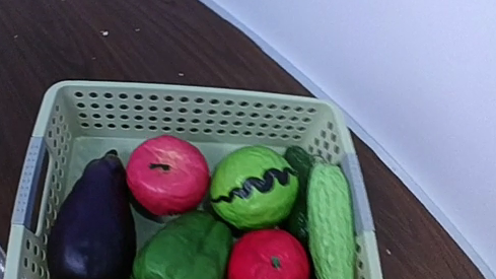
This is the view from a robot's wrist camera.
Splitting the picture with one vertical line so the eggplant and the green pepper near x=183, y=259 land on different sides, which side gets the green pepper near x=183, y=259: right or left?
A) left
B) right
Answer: B
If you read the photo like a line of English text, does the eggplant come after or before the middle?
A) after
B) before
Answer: B
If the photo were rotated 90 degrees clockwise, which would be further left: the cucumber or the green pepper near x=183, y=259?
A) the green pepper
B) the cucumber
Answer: A
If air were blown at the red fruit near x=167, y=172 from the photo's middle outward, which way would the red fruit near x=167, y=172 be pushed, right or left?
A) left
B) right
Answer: A
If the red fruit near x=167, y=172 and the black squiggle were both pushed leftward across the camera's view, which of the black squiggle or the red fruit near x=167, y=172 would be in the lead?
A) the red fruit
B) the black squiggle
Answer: A
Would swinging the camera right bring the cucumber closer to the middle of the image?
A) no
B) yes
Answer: B
